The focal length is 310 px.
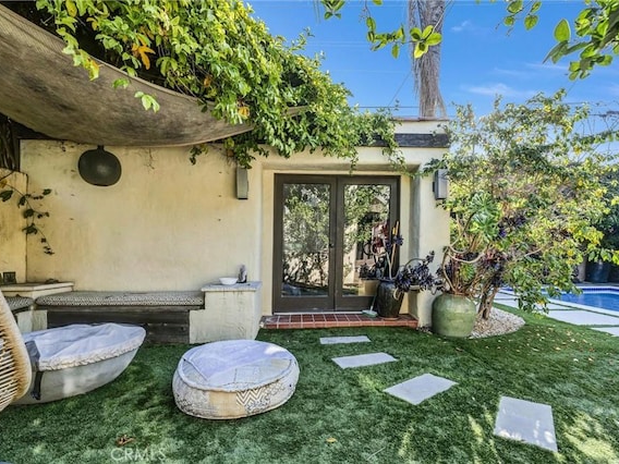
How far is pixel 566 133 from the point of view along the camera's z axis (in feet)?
12.5

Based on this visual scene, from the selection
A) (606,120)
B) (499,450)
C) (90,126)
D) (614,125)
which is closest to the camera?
(499,450)

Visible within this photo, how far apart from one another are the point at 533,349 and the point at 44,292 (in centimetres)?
592

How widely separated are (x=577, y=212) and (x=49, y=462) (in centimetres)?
560

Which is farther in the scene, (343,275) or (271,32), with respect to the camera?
(343,275)

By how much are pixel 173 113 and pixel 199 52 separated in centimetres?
64

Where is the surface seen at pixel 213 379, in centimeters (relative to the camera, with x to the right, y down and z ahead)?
(-67, 103, 224)

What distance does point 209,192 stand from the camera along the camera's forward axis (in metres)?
4.54

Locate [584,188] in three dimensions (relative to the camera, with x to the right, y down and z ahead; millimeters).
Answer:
(3548, -554, 3887)

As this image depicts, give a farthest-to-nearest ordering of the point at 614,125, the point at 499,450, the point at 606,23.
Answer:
1. the point at 614,125
2. the point at 499,450
3. the point at 606,23

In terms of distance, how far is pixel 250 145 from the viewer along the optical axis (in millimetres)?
4056

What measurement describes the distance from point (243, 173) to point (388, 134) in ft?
6.75

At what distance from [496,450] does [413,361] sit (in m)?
1.36

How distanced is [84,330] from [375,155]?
3.82 m

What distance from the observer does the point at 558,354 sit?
3.49 metres

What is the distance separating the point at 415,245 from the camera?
4.60 meters

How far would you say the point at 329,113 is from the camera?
358 centimetres

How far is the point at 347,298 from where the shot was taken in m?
5.11

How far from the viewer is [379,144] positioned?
14.3ft

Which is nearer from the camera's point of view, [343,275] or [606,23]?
[606,23]

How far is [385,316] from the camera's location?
4662mm

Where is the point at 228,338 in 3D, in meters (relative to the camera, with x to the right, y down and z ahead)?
(-0.97, 1.29, 3.86)

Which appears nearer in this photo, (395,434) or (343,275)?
(395,434)
